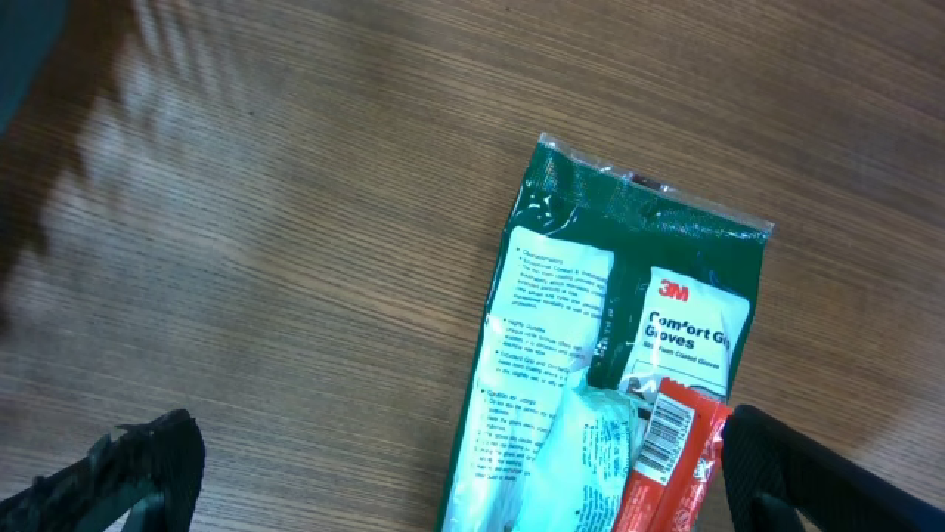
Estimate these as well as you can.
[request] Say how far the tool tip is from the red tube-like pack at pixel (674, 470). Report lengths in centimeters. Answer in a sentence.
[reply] From the fingertips, the distance to the red tube-like pack at pixel (674, 470) comes to 12.8 cm.
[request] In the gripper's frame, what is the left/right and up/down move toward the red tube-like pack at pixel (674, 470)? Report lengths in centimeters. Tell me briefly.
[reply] It's 7.8 cm right and 8.1 cm down.
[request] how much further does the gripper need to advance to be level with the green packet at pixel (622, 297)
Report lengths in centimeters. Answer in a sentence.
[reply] The approach-axis offset between the TCP and the green packet at pixel (622, 297) is 12.8 cm.
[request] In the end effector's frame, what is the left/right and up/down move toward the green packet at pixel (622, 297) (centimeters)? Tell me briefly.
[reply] You'd move 7.1 cm right and 4.2 cm down.
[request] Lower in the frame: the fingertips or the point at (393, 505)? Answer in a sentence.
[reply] In the frame, the point at (393, 505) appears lower than the fingertips.
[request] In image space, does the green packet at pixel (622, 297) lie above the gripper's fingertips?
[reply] Yes.
